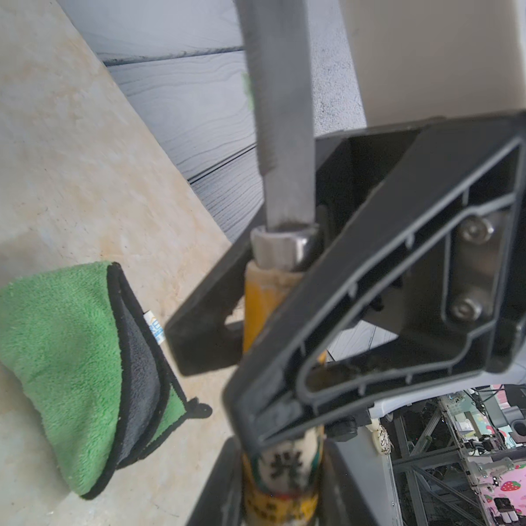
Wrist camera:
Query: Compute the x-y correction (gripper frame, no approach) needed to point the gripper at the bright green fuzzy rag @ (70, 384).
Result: left 12.9 centimetres, down 5.4 centimetres
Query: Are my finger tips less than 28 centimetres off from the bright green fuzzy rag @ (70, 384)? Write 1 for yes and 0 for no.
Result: 1
